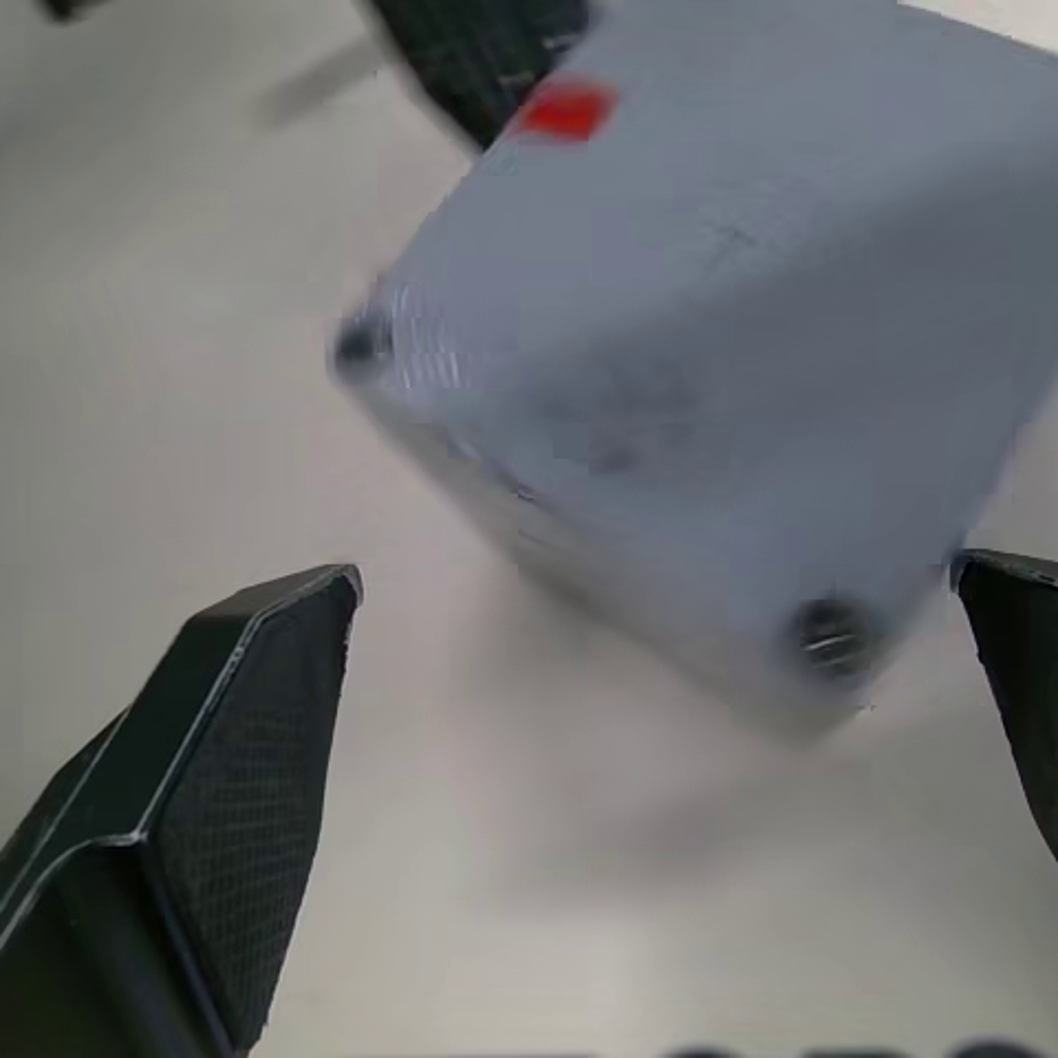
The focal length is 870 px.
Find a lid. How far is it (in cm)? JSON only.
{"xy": [765, 353], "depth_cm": 10.1}
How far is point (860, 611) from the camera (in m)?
0.091
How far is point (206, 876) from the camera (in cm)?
6.3
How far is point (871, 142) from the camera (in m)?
0.106
